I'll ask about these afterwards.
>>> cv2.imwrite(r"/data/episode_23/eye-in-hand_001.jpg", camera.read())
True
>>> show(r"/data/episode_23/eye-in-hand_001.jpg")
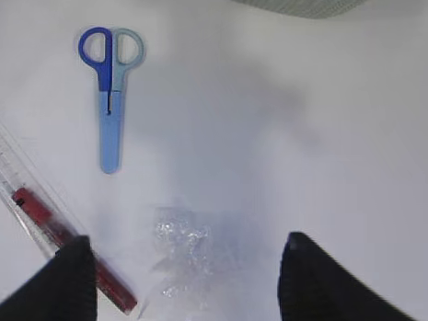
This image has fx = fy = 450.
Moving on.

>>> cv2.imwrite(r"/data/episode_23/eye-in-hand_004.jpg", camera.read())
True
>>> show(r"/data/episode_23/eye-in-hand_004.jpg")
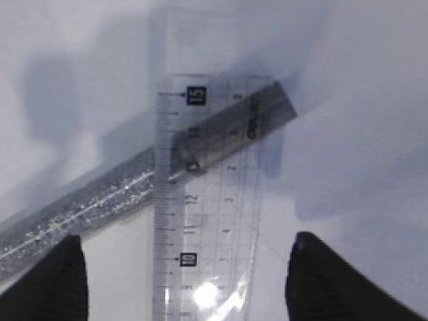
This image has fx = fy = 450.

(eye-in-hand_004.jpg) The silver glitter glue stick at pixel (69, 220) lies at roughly 14 cm from the camera.
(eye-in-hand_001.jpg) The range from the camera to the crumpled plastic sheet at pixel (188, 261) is 37 cm.
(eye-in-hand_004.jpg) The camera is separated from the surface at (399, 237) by 15 cm.
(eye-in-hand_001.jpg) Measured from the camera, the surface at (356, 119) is 39 cm away.
